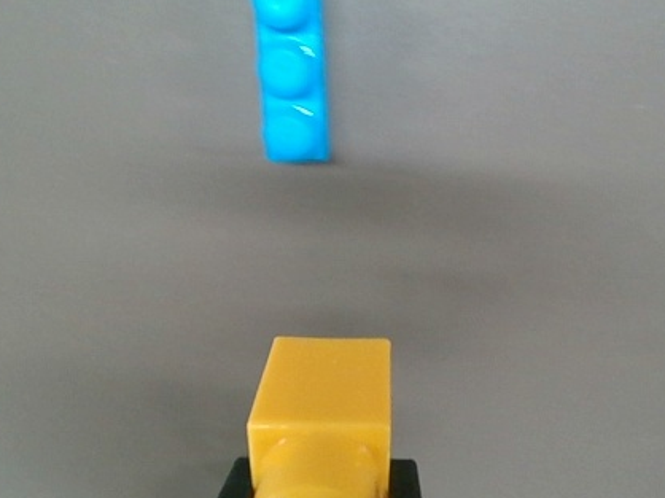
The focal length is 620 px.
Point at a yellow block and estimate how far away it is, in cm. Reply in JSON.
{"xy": [320, 409], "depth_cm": 13.8}
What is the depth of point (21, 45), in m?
0.34
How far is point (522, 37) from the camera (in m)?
0.34
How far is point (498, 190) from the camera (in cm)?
36.7
